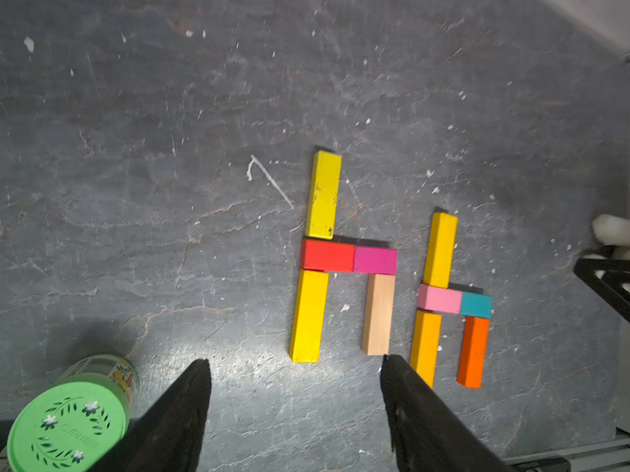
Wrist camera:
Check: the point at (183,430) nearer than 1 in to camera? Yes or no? No.
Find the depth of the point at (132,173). 22.7 cm.
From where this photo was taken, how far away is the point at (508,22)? 42.1 cm.
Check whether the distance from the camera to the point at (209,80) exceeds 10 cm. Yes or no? Yes.
